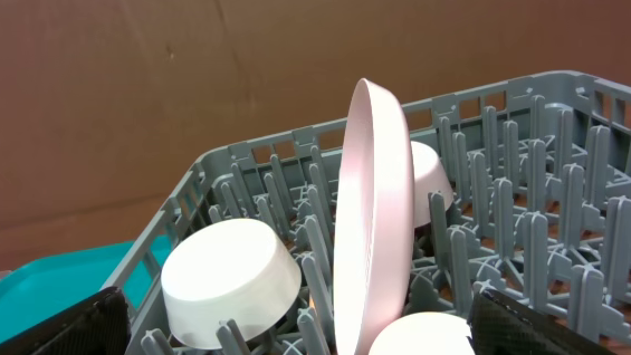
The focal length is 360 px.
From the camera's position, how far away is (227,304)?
254 mm

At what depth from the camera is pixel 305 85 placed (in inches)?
22.68

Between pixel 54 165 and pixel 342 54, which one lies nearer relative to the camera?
pixel 342 54

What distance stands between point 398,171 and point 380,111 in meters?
0.040

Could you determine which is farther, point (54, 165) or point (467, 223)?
point (54, 165)

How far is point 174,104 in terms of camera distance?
1.962 feet

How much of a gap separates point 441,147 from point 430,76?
0.455ft

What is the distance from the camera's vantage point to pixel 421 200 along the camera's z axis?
0.329 meters

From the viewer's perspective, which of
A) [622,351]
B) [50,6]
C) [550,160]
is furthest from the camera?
[50,6]

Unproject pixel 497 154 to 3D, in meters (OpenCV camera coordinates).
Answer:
(0.219, -0.028, 0.444)

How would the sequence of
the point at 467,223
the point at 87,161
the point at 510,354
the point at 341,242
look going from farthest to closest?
the point at 87,161
the point at 467,223
the point at 341,242
the point at 510,354

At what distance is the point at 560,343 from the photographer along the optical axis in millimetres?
67

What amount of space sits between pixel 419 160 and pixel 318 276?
15.6 centimetres

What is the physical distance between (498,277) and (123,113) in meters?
0.604

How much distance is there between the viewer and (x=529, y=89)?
1.525ft

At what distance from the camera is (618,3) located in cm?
50.9

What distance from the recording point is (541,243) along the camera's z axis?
0.250 metres

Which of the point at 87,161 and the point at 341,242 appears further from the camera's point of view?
the point at 87,161

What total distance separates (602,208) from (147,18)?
2.035 ft

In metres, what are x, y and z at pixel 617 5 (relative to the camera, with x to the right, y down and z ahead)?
(0.413, -0.237, 0.510)

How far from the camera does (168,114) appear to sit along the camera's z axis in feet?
1.991

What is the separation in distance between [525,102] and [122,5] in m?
0.587

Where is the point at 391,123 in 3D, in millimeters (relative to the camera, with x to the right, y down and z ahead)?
(39, -28, 186)
